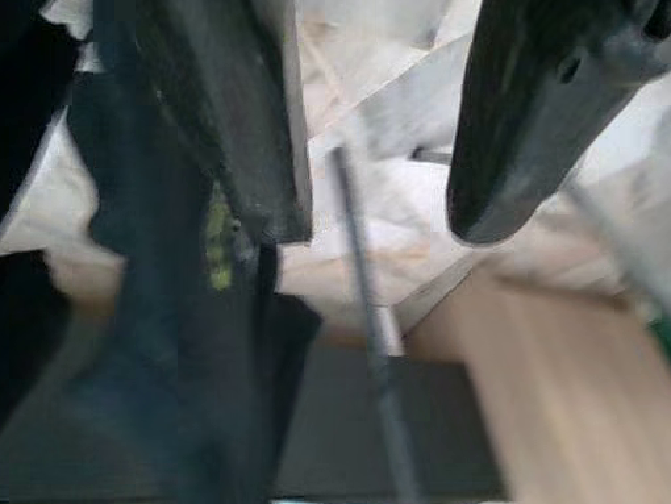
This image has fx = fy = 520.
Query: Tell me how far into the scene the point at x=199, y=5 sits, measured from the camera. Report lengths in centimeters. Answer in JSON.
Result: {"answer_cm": 7.8}
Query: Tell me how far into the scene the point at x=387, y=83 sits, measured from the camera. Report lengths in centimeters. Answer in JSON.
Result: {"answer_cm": 90.3}
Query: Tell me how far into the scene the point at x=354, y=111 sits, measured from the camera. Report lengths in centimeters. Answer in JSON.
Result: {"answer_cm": 93.5}
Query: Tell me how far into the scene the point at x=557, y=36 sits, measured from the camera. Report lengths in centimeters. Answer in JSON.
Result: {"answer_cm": 6.8}
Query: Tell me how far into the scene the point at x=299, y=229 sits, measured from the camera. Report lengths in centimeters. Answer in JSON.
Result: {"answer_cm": 8.7}
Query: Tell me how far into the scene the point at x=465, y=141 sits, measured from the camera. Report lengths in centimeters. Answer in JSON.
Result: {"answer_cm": 8.6}
